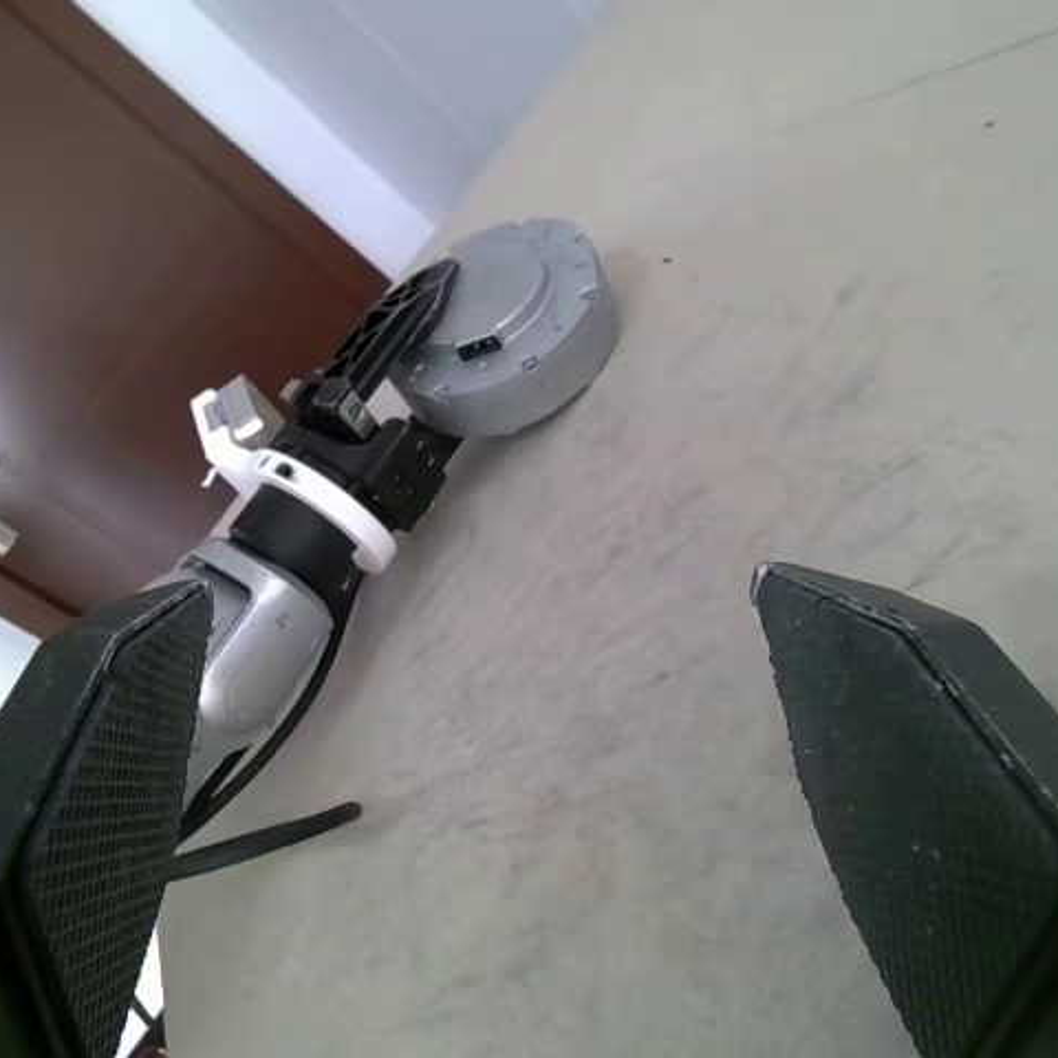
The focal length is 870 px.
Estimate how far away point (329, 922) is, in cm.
28.4
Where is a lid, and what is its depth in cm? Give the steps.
Pixel: (512, 325)
Endpoints: (463, 437), (566, 223)
Size in pixels = sqrt((566 - 463)^2 + (437 - 223)^2) = 237 px
Actual size ≈ 9.7 cm
Distance from the camera = focal length * actual size / size in pixels = 870 * 9.7 / 237 = 35.6 cm
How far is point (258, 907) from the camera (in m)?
0.324
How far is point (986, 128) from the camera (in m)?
0.238
